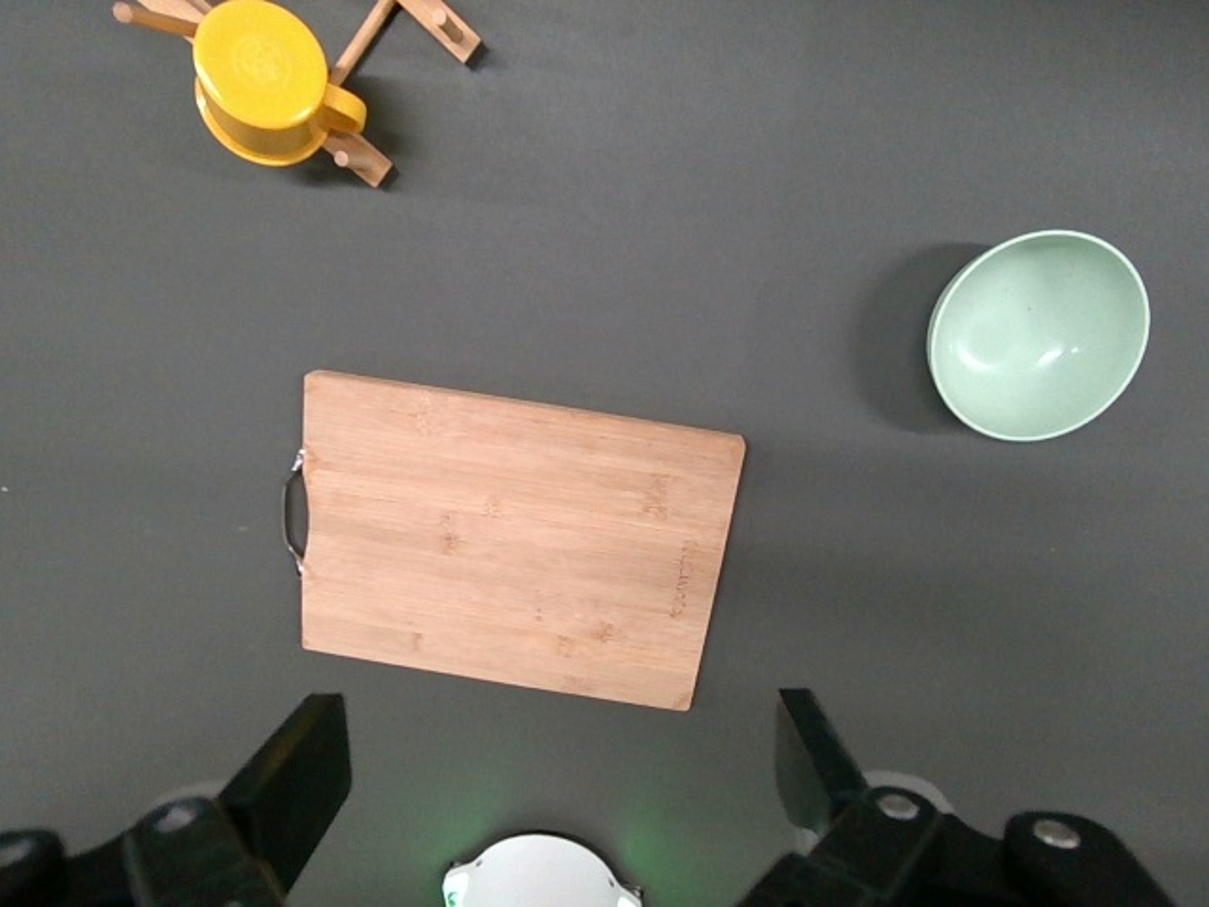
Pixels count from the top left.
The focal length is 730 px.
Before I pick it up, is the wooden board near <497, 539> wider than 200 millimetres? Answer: Yes.
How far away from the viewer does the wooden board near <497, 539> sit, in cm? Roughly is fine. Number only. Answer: 57
